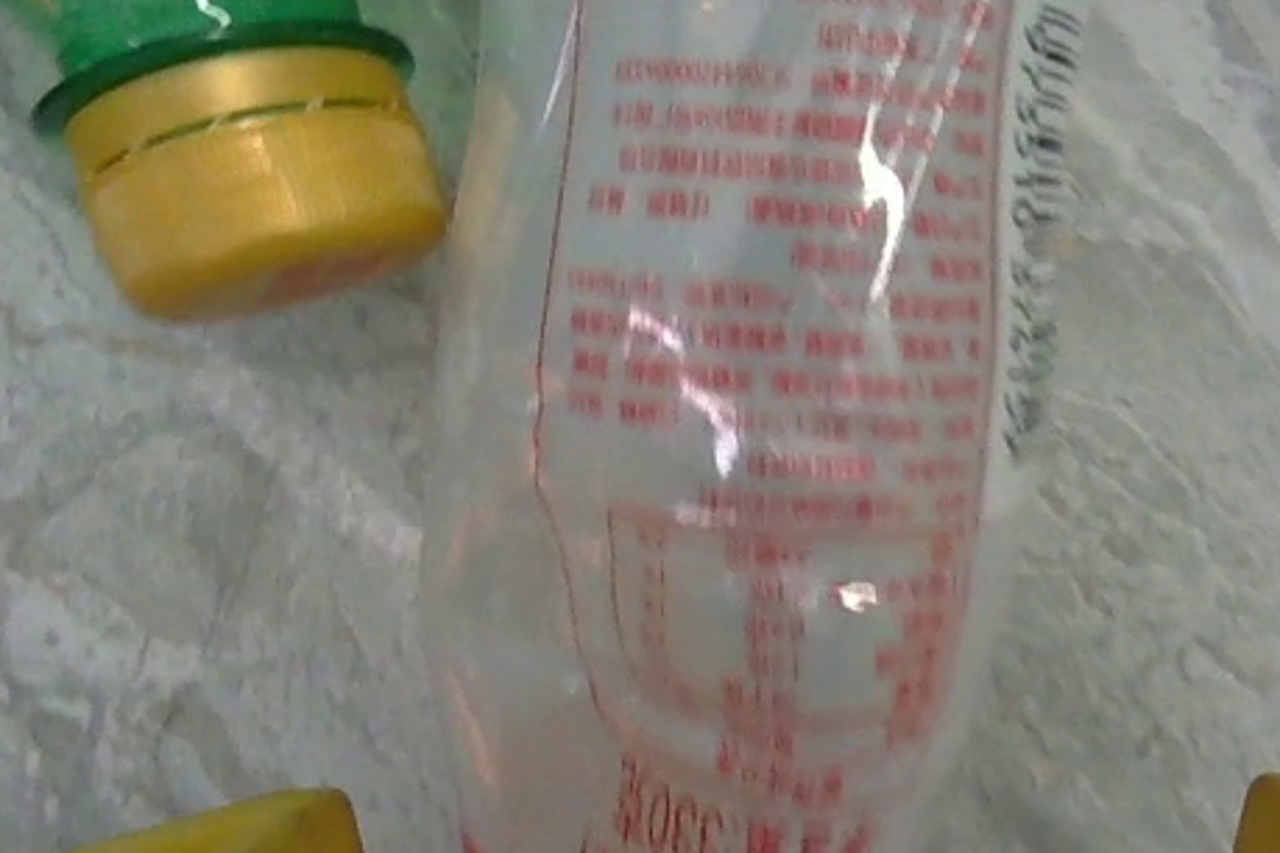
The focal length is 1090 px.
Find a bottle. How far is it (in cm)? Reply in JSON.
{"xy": [745, 327], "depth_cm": 7.4}
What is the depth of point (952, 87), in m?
0.076
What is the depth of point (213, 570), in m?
0.137
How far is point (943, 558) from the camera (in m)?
0.082
